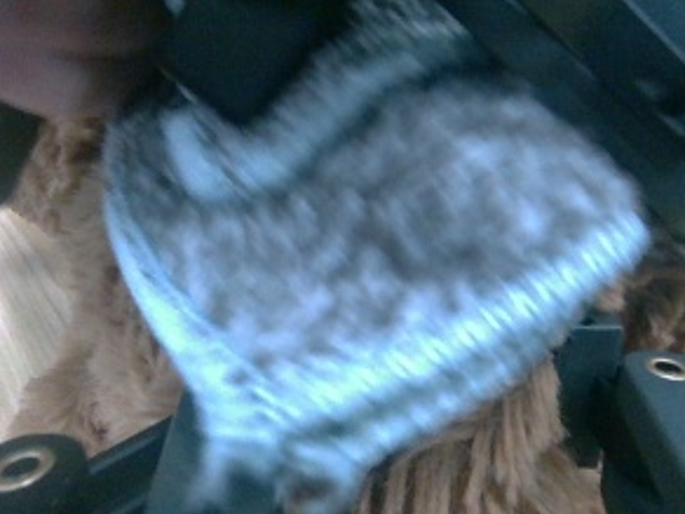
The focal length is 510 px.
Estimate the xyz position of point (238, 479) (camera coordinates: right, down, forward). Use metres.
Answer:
(-0.014, 0.029, 0.068)

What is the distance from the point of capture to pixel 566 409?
84 mm

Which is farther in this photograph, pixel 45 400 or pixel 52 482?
pixel 45 400

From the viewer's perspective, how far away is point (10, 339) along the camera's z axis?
184 mm

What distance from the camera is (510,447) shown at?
84 mm

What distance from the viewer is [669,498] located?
0.061 m

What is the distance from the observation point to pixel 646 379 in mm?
76

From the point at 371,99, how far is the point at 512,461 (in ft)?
0.206

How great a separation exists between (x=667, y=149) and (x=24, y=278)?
0.720 ft

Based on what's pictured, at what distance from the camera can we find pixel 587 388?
0.273 feet

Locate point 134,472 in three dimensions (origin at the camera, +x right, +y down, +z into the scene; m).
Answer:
(-0.032, 0.033, 0.080)

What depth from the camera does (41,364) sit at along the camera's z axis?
17.5cm

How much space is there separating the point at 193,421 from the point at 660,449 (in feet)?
0.213

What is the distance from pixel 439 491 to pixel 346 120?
0.205 feet

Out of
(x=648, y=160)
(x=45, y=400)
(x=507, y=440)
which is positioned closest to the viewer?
(x=648, y=160)

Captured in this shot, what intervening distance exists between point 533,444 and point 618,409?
0.049 ft

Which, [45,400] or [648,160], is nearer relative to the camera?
[648,160]

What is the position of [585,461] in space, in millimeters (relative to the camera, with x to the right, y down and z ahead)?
(43, 36, 87)

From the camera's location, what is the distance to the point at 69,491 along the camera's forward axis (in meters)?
0.067

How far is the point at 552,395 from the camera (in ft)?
0.273

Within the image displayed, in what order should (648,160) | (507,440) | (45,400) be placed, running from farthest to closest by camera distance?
(45,400), (507,440), (648,160)
